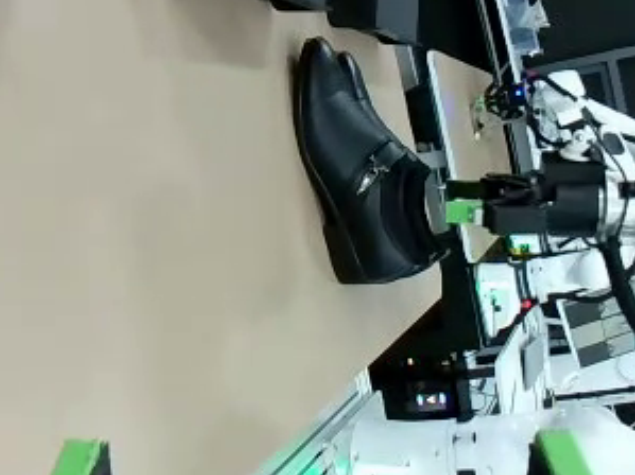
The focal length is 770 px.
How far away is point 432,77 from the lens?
6.654ft

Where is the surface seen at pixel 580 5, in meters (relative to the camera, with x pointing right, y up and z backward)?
(1.616, 1.433, -4.411)

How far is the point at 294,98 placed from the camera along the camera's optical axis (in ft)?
2.621

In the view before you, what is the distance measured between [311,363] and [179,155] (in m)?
0.255

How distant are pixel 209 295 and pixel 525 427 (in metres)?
0.626

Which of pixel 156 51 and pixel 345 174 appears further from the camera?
pixel 345 174

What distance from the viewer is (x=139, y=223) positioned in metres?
0.507

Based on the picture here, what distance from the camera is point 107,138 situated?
491 mm

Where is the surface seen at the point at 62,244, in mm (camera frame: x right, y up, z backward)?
(-149, -4, -433)

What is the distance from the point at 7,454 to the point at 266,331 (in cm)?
31.0

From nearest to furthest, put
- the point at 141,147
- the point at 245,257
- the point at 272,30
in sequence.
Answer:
1. the point at 141,147
2. the point at 245,257
3. the point at 272,30

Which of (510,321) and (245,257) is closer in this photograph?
(245,257)

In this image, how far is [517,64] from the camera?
4.303m

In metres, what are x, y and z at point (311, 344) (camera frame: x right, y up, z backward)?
(-0.006, -0.102, -0.729)

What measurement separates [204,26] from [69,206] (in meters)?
0.259

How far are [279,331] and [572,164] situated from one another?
14.24 inches

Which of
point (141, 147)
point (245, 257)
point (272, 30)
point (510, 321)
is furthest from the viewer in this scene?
point (510, 321)

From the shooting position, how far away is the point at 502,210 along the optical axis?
2.587ft

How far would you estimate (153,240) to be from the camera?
52.0 cm

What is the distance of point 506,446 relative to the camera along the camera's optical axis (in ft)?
3.280

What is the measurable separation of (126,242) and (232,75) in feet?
0.782

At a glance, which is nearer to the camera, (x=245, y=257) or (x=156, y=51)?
(x=156, y=51)

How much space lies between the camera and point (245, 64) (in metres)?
0.699
